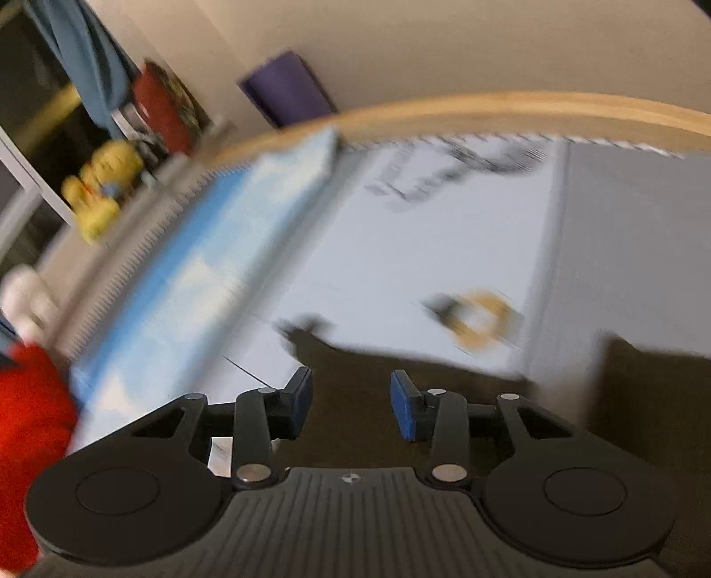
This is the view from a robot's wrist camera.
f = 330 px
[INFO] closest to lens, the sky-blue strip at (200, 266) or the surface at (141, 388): The surface at (141, 388)
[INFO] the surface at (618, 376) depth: 17.7 cm
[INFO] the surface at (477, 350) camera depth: 25.2 cm
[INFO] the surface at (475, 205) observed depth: 34.3 cm
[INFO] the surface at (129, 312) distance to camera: 67.3 cm
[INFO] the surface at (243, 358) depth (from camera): 38.4 cm
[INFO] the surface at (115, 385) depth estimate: 50.9 cm
